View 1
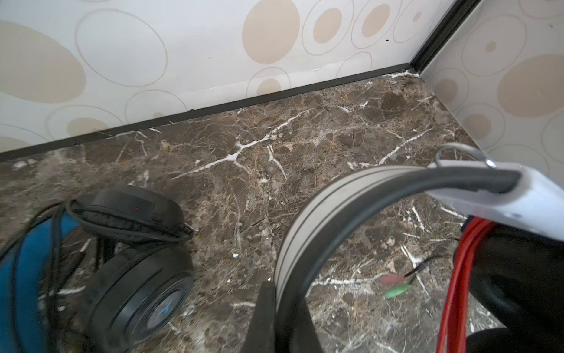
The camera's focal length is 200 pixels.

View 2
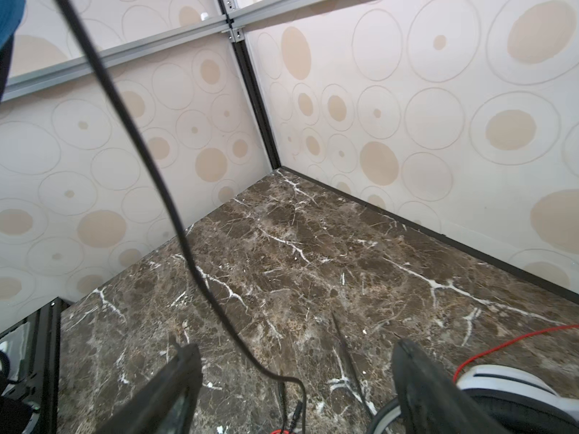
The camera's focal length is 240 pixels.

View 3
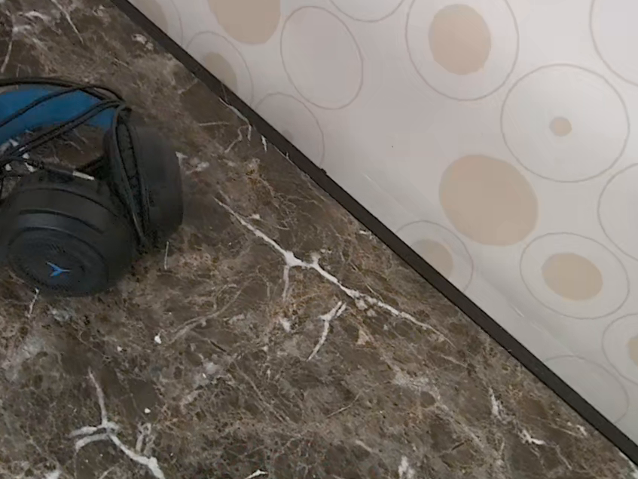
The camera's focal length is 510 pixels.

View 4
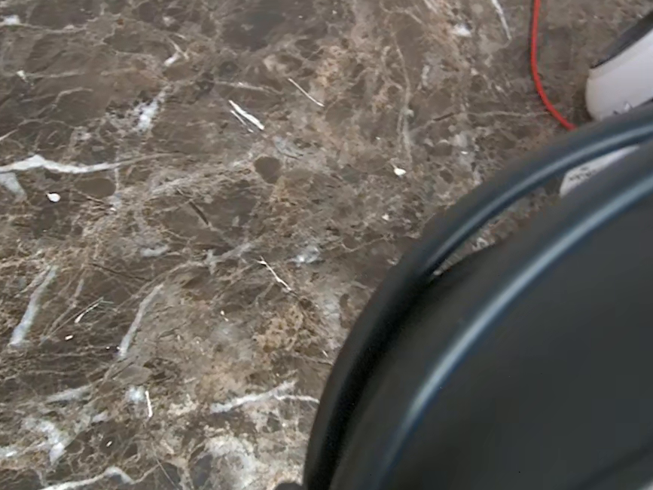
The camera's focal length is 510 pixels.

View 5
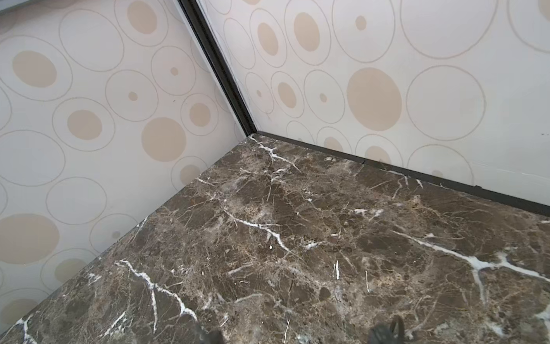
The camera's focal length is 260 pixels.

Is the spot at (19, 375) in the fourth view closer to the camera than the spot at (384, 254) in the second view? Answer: Yep.
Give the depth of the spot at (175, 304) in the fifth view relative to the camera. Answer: 404 mm.
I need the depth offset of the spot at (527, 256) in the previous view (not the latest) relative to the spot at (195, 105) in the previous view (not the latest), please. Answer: -242 mm.
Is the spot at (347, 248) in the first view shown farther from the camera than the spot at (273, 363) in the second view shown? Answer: Nope.
